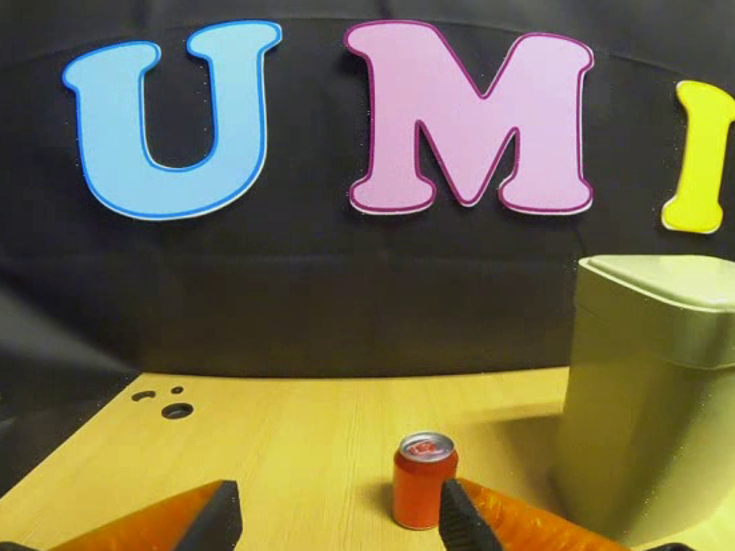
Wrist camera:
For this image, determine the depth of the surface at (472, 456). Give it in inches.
19.4 inches
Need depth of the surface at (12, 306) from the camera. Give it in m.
0.597 metres
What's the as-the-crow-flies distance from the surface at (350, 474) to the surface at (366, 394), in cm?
22.3 centimetres
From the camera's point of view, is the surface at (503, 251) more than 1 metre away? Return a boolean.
false
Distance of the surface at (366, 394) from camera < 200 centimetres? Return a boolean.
true
